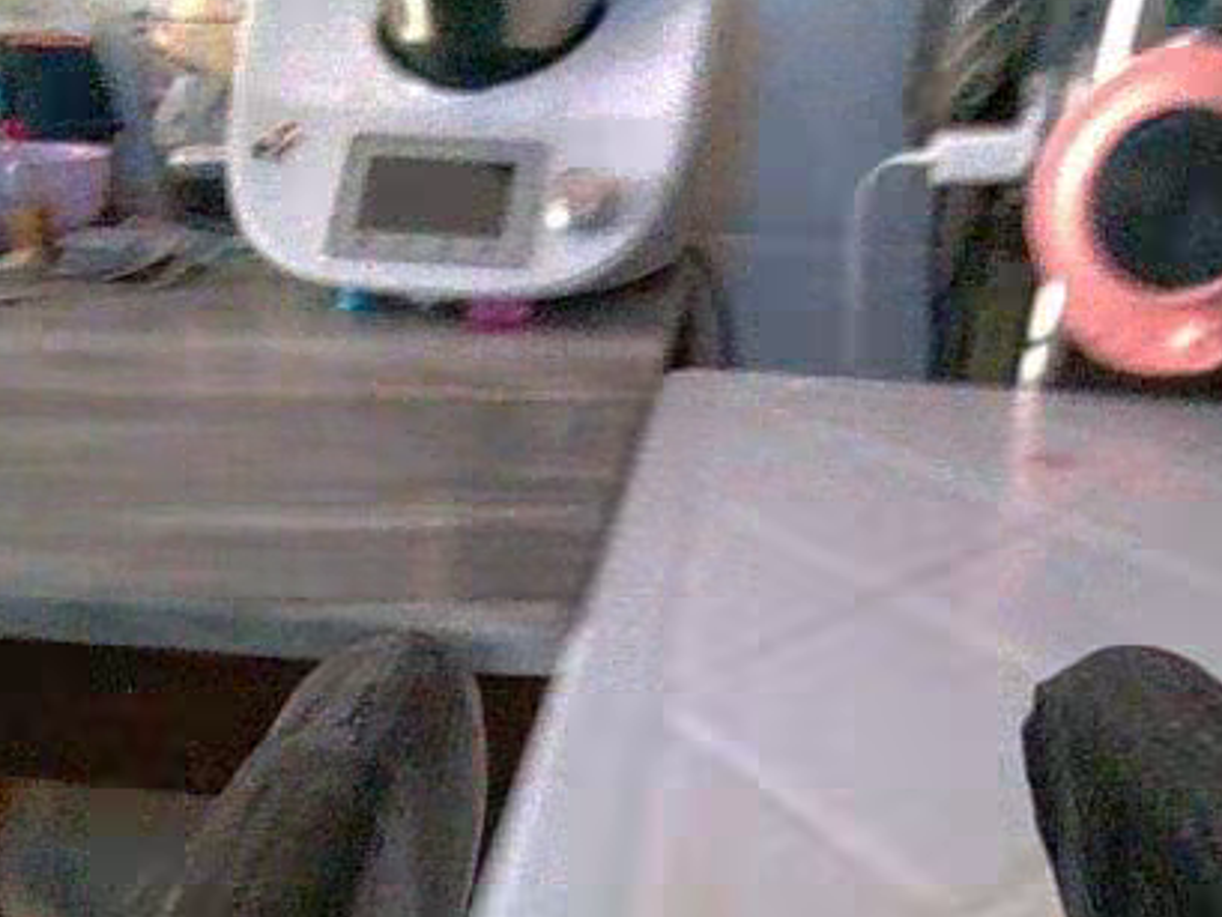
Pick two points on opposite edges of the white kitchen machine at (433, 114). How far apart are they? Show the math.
True size: about 28.8 cm
Edges: (234, 114), (706, 114)
Size in pixels = 706 - 234 = 472 px
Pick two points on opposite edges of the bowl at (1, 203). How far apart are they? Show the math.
True size: about 6.7 cm
Edges: (1, 144), (1, 249)
Size in pixels = 249 - 144 = 105 px
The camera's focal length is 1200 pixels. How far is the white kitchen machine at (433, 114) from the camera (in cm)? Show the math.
Distance from the camera = focal length * true size / size in pixels = 1200 * 28.8 / 472 = 73.2 cm
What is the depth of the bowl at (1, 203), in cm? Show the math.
Distance from the camera = focal length * true size / size in pixels = 1200 * 6.7 / 105 = 76.6 cm
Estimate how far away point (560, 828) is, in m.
0.26
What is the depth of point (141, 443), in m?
0.49
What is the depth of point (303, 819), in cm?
7.2
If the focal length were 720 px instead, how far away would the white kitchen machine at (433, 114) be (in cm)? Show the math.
Distance from the camera = focal length * true size / size in pixels = 720 * 28.8 / 472 = 43.9 cm
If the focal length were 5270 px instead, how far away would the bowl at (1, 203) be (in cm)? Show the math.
Distance from the camera = focal length * true size / size in pixels = 5270 * 6.7 / 105 = 336.3 cm
